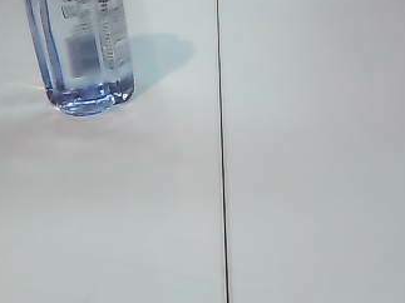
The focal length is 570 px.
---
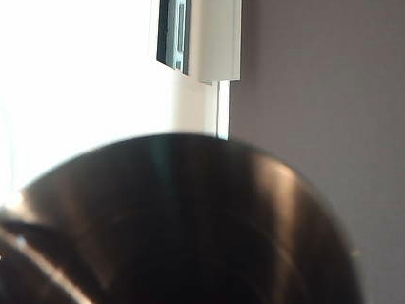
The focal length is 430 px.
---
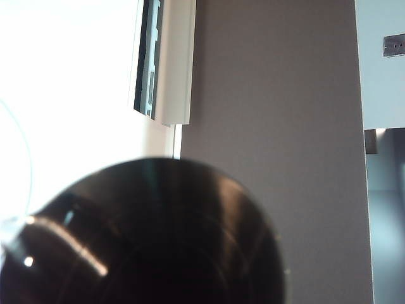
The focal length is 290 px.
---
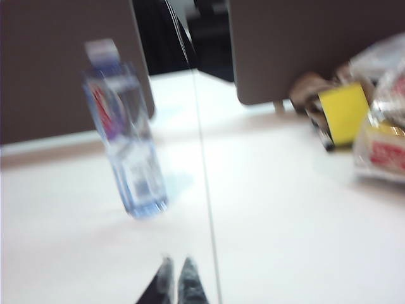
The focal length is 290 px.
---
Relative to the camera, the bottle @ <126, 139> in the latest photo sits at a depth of 347 millimeters.
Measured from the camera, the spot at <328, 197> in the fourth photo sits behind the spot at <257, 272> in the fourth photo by 94 millimeters.
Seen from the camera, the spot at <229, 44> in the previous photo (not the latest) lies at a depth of 568 millimeters.
